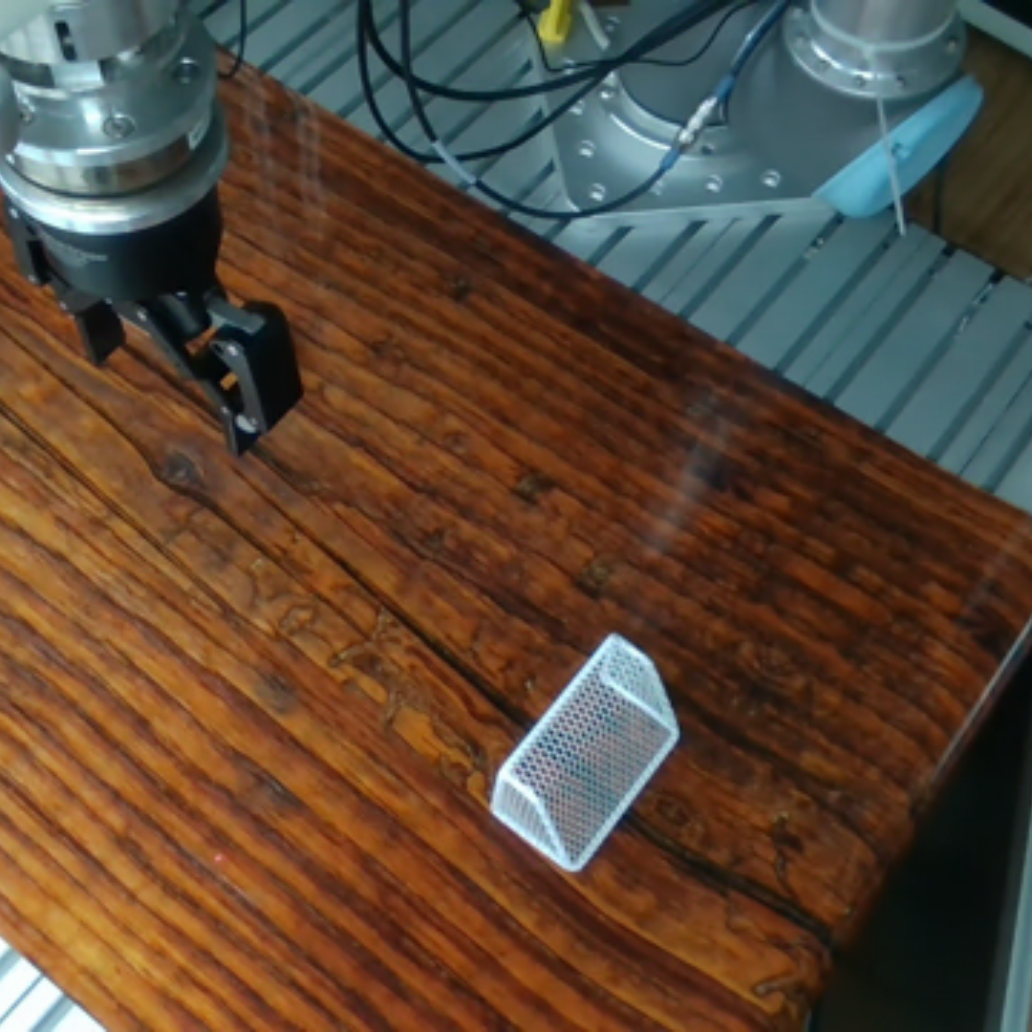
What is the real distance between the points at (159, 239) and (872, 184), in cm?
54.5
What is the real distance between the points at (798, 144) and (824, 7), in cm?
10.4
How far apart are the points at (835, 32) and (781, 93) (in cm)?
7.4
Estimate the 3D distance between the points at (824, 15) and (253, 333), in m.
0.48
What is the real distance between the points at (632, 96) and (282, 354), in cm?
55.1
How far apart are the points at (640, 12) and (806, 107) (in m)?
0.16
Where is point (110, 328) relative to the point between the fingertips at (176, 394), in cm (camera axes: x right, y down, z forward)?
-3.3, -3.3, 0.2
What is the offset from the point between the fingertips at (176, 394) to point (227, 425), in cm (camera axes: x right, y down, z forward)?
3.1, 1.8, -4.2
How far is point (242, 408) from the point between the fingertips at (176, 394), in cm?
7.2
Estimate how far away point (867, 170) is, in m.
0.86
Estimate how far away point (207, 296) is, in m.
0.55
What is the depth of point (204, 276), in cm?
54.1
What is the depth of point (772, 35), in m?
0.89
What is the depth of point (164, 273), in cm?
52.4
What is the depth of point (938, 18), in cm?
78.2
